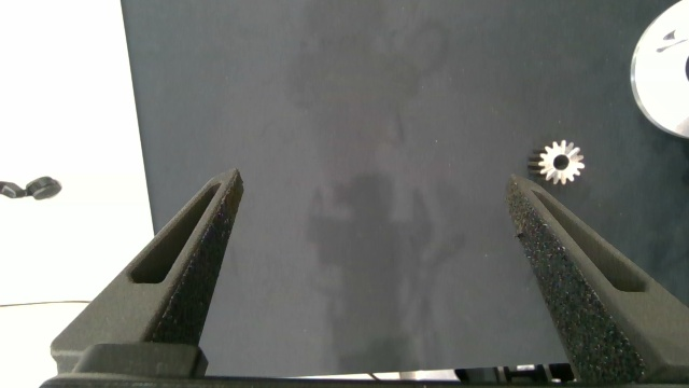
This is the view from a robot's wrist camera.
Is the gripper opening of 8 centimetres too narrow to fit around the gear located at (558,165)? Yes or no?
no
To sit in the horizontal centre of the image, should the gear located at (558,165) move right or left?
left
Does the disc located at (661,53) have to shift right or left so it's in the horizontal middle of the photo?
left
